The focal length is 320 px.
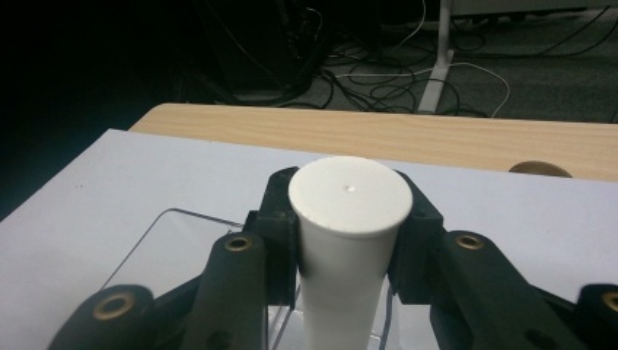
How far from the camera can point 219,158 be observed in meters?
0.36

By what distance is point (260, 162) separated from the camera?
1.111 feet

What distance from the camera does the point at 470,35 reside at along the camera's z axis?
5.074 ft

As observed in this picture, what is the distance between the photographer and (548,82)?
119.4 cm

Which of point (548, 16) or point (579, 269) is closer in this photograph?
point (579, 269)

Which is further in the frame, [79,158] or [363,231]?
[79,158]

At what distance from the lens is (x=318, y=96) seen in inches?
58.74

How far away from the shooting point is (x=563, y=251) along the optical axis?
20.5cm

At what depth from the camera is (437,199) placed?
10.02 inches

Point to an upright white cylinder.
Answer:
[349, 219]

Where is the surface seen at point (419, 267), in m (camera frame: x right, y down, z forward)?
(0.027, 0.022, 0.076)

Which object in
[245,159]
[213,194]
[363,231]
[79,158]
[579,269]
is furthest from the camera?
[79,158]

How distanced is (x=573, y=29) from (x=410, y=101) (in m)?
0.82

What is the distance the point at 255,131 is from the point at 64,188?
0.810 ft

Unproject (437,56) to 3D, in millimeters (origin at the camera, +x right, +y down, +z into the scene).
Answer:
(565, -516, 1377)

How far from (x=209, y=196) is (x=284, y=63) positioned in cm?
123.7

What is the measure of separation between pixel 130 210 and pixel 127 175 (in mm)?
64

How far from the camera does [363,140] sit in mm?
352
